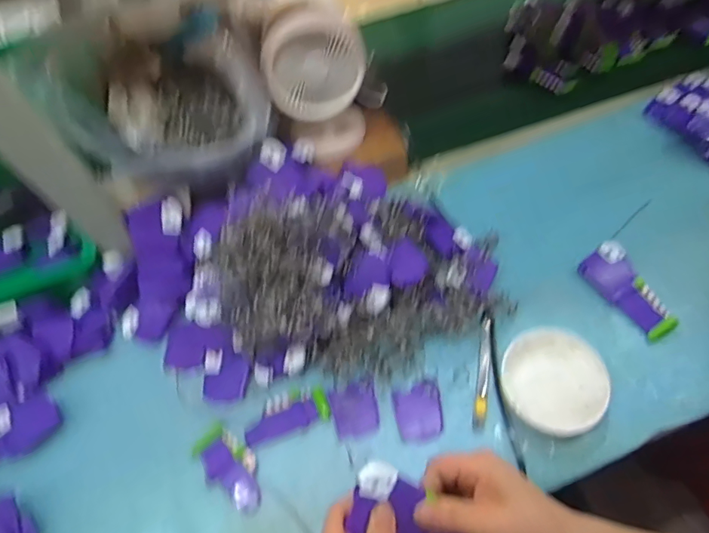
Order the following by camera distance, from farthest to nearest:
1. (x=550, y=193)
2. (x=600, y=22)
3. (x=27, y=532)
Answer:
(x=600, y=22), (x=550, y=193), (x=27, y=532)

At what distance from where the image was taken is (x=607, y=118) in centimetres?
64.9

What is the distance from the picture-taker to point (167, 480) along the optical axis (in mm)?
467

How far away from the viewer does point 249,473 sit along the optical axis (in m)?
0.46

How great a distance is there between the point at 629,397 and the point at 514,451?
5.49 inches

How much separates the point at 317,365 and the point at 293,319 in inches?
2.89

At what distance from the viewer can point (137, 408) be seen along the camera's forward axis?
50.8 cm

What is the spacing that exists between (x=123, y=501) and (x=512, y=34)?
88.5 cm

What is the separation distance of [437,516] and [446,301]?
23.6 centimetres

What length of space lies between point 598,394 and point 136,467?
0.47 metres

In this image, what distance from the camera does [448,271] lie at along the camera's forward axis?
522 millimetres

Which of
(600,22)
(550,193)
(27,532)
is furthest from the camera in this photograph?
(600,22)

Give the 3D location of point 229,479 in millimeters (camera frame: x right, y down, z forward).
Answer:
(-123, 213, 455)

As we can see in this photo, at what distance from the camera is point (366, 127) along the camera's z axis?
2.029ft

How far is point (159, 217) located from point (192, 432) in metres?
0.24

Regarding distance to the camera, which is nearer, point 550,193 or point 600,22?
point 550,193

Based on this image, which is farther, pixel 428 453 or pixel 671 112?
pixel 671 112

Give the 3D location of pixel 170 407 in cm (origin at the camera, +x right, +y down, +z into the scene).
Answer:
(-20.1, 15.5, 50.6)

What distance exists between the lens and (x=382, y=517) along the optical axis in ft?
1.07

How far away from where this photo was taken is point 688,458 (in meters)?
0.92

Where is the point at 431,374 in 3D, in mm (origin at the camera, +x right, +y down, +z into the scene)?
(87, 120, 490)

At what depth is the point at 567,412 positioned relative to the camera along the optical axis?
1.391 ft
